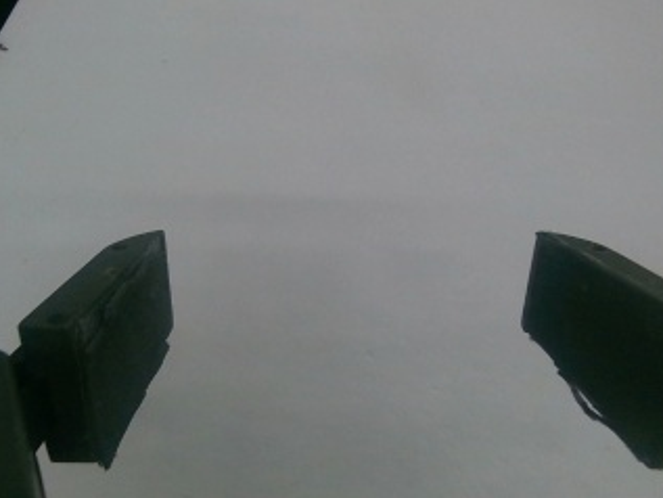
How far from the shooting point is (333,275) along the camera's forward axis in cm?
16.1

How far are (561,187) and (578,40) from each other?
0.139 m

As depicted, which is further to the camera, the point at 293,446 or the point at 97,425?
the point at 293,446

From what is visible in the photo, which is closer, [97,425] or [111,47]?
[97,425]

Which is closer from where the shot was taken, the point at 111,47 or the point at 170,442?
the point at 170,442

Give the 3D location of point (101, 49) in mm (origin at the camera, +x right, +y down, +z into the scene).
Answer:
(-114, -99, 216)

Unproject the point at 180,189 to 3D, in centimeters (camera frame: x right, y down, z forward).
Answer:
(-5.9, -2.3, 17.3)

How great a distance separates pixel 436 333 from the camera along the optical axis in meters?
0.153

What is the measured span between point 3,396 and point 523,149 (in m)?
0.219

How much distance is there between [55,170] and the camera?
6.67 inches

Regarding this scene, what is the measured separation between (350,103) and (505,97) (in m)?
0.084

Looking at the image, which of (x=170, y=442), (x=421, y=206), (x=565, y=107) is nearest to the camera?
(x=170, y=442)

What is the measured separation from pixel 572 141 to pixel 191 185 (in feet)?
0.593

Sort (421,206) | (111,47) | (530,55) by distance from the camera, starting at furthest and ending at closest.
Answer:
(530,55) → (111,47) → (421,206)

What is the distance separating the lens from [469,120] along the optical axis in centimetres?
22.4

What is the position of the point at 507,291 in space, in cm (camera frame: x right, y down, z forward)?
(6.3, 1.5, 16.8)

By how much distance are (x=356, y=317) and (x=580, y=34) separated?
25.6 cm

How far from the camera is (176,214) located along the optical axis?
0.544 feet

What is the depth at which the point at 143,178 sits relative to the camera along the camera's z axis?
6.83 inches

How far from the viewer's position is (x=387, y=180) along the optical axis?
19.1cm

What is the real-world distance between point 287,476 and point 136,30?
0.734 ft

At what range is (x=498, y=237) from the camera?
0.183m

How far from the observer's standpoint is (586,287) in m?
0.086
